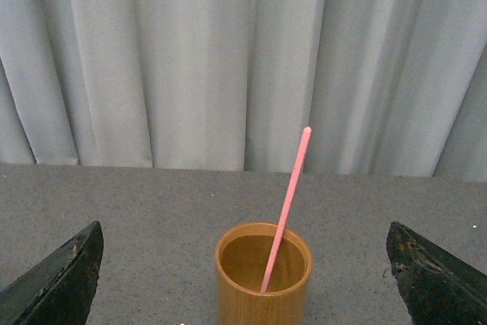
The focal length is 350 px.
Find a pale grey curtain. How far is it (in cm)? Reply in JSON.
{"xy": [210, 45], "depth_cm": 51.1}
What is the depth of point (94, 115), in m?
0.58
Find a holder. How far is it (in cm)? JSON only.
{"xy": [263, 306], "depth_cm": 27.2}
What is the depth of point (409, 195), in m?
0.57
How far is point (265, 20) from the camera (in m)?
0.54
